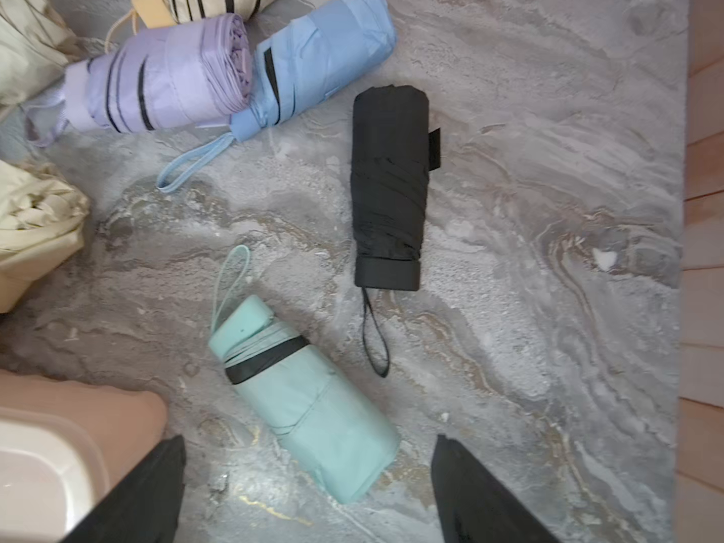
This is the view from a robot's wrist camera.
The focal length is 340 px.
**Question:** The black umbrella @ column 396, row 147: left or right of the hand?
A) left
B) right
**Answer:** B)

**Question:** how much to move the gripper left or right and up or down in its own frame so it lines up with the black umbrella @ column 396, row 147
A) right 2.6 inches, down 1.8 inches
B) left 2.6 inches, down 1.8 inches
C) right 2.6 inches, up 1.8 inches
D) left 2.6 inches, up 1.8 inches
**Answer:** C)

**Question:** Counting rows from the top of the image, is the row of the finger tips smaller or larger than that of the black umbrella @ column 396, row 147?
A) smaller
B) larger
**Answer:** B)

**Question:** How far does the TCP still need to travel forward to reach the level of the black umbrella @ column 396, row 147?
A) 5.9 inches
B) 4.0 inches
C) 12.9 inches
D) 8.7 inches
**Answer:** D)

